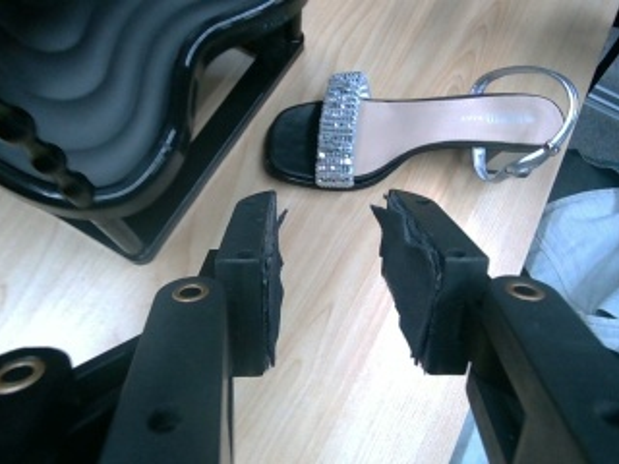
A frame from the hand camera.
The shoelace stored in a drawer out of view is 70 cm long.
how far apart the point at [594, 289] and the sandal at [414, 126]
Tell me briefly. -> Looks like 8.9 inches.
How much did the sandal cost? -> I can't tell the sandal's price from the photo.
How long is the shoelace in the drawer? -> The shoelace in the drawer is 70 cm long.
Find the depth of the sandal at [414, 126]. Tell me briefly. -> About 14.1 inches from the camera.
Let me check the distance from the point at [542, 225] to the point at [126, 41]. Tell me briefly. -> It comes to 15.7 inches.
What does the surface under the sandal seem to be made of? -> Wood or wood laminate
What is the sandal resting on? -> It is resting on a light tabletop with a wood grain.
